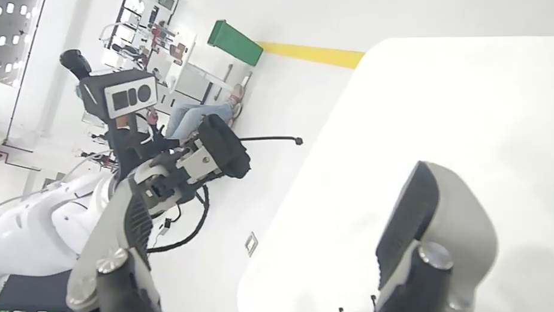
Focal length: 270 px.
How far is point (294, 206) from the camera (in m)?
0.518
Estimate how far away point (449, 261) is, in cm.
6.9
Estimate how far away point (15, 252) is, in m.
0.357
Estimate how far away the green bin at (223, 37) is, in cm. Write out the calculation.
Real size: about 49.4 cm
Edges: (212, 30), (260, 54)
Size in pixels = sqrt((260 - 212)^2 + (54 - 30)^2) = 54 px
Depth = focal length * real size / size in pixels = 270 * 49.4 / 54 = 247.0 cm
